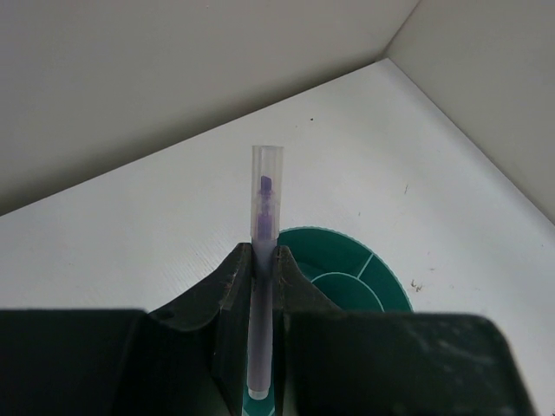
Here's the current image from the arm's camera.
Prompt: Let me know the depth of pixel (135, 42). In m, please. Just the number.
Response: 0.25

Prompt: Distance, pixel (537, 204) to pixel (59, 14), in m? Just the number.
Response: 0.63

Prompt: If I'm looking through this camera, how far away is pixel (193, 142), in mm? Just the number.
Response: 380

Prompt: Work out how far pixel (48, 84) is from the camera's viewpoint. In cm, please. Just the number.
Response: 24

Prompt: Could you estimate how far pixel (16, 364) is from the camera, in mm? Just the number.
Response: 31

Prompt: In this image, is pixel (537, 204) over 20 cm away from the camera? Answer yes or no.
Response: Yes.

